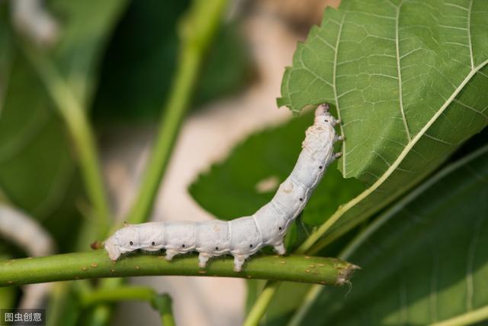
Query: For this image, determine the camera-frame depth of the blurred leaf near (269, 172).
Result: roughly 0.225 m
